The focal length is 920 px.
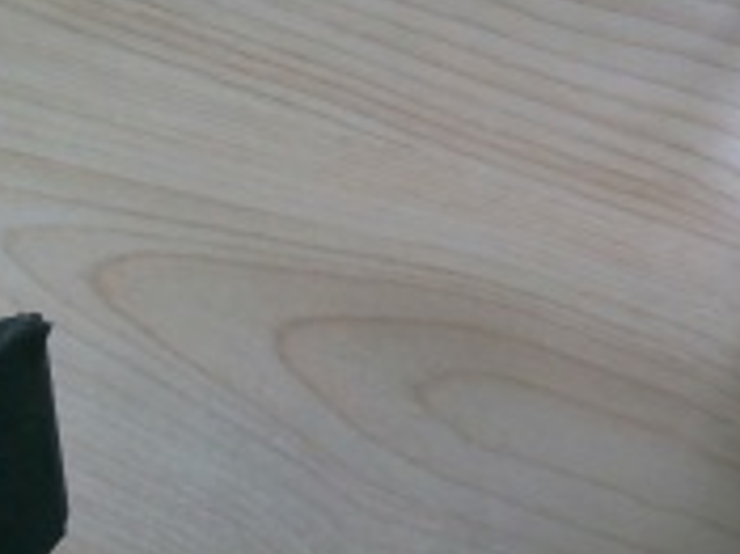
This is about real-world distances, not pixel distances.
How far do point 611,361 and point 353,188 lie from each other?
0.166 ft

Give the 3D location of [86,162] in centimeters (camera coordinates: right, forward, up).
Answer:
(-4.6, 15.3, 1.9)

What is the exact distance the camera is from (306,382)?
0.13 m

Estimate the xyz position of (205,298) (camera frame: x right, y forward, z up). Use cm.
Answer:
(-2.4, 13.8, -0.3)

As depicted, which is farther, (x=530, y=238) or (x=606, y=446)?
(x=530, y=238)

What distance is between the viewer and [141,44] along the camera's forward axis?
17.2 cm

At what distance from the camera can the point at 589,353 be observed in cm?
13.4

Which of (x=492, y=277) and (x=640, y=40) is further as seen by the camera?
(x=640, y=40)

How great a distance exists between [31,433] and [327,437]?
1.86 inches

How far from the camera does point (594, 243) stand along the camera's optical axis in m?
0.15

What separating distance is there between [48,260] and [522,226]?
7.3 cm

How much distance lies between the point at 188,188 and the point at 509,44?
0.07 m

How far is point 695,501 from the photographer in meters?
0.12

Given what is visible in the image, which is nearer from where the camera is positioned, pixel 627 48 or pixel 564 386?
pixel 564 386

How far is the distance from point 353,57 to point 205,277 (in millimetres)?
57

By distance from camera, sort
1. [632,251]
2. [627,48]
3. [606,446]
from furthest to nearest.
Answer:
[627,48] → [632,251] → [606,446]

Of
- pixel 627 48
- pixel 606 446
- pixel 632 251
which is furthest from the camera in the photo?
pixel 627 48

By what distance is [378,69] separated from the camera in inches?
6.72

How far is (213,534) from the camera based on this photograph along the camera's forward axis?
0.378 feet

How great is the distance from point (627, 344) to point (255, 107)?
7.6 cm

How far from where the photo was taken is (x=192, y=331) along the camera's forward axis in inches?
5.26

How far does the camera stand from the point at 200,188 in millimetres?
151

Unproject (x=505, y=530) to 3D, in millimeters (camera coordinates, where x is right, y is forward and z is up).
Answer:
(17, 117, -33)
